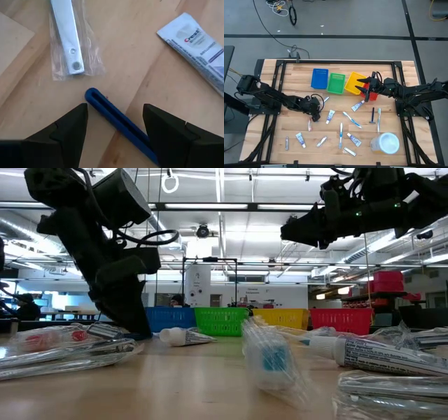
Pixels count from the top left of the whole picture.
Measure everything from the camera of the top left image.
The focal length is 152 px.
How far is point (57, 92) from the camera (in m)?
0.11
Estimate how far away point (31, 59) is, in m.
0.11
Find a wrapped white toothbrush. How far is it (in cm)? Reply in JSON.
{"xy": [68, 37], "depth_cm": 11.5}
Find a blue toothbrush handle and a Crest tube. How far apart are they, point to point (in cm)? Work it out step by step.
Blue toothbrush handle: pixel (110, 114), depth ≈ 10.9 cm
Crest tube: pixel (206, 49), depth ≈ 12.2 cm
Gap across the image ≈ 9.3 cm
Depth gap = 12.2 − 10.9 = 1.3 cm
Total distance = √(gap across the image² + depth gap²) = √(9.3² + 1.3²) = 9.4 cm
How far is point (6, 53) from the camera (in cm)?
11.1
